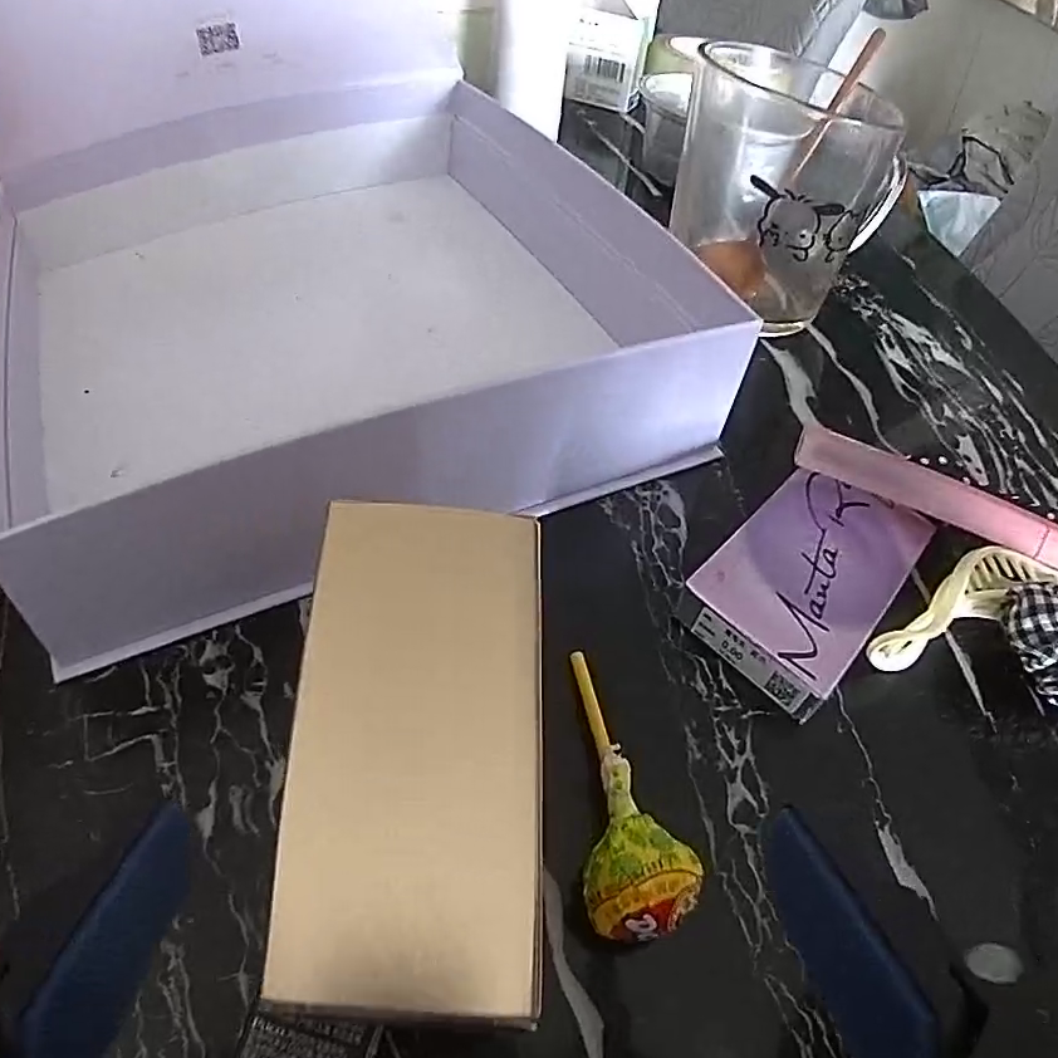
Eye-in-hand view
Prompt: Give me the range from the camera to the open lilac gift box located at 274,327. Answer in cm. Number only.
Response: 27.6

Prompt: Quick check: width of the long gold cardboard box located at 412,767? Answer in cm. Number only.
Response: 4.4

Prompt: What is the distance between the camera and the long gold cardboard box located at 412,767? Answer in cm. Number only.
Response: 12.9

